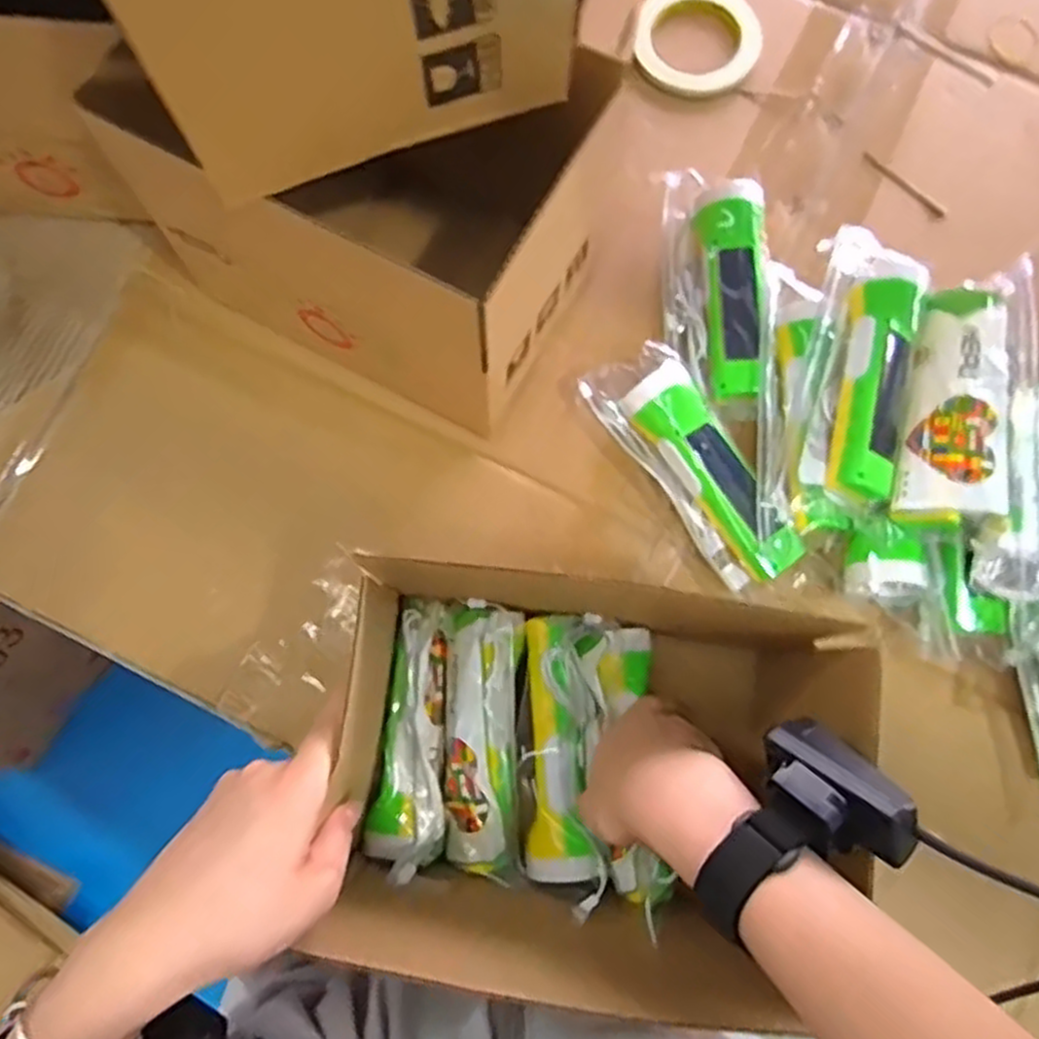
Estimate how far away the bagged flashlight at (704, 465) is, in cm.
56.1
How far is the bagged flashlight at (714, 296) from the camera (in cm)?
59.9
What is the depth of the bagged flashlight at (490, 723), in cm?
51.0
